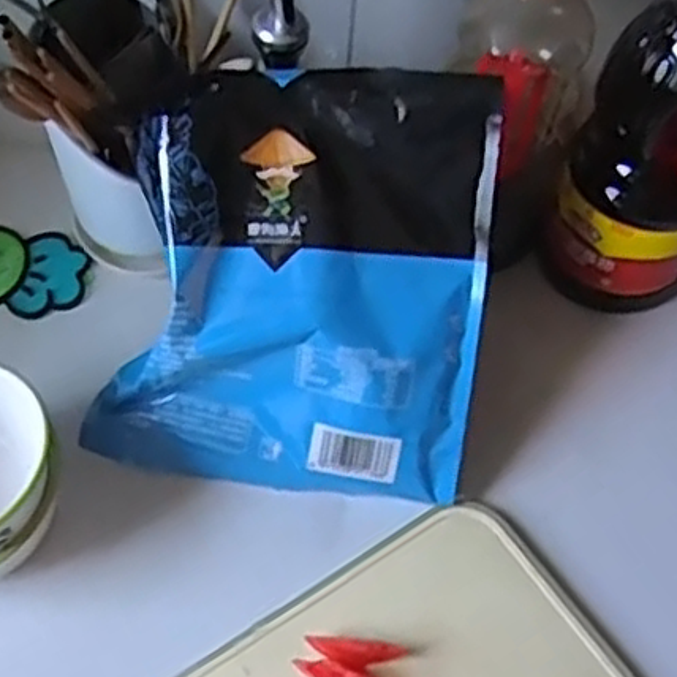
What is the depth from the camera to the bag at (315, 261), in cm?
60.1
